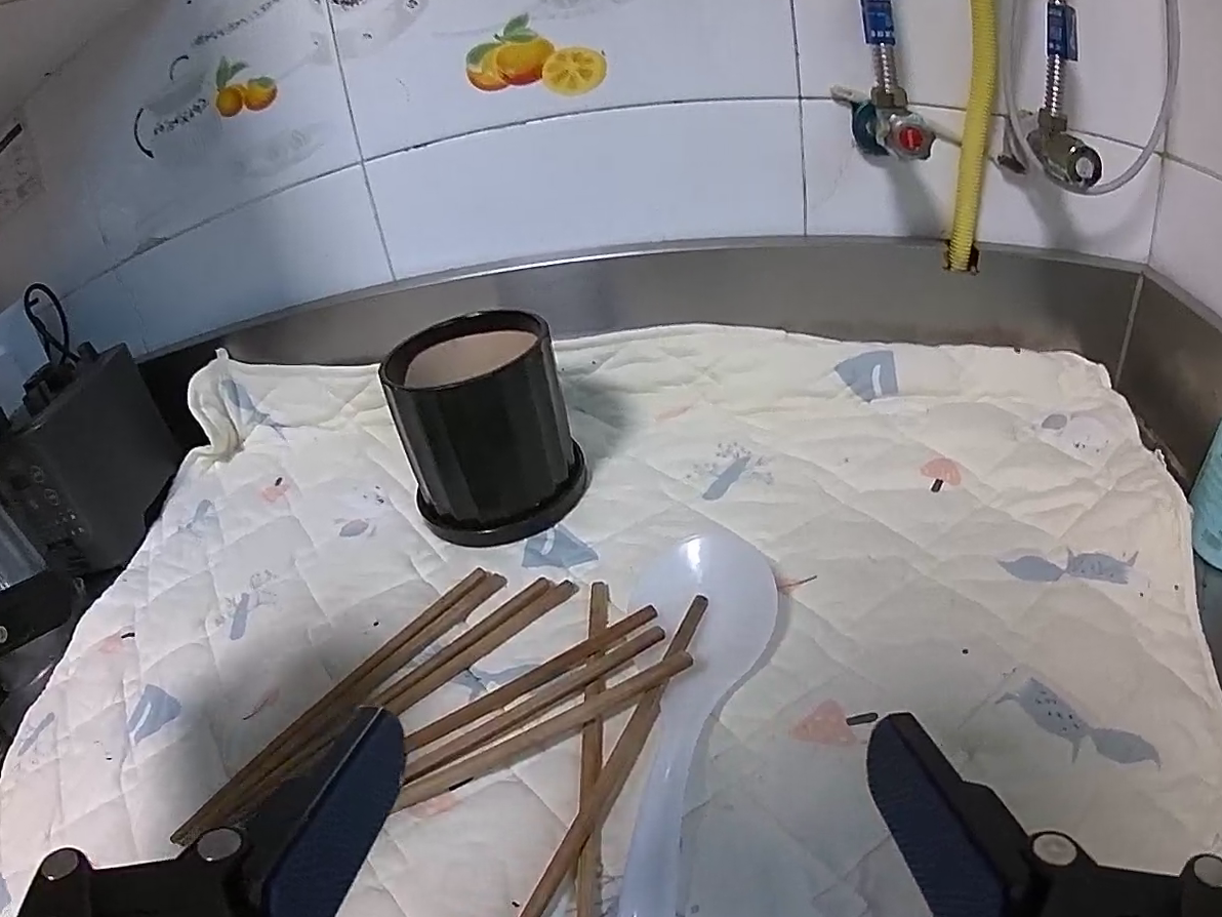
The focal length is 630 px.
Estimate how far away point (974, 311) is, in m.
0.421
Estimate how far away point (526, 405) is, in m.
0.336
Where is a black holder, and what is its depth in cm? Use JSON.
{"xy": [484, 433], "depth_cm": 33.0}
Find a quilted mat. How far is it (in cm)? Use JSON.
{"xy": [938, 546], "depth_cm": 32.7}
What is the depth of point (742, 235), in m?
0.429
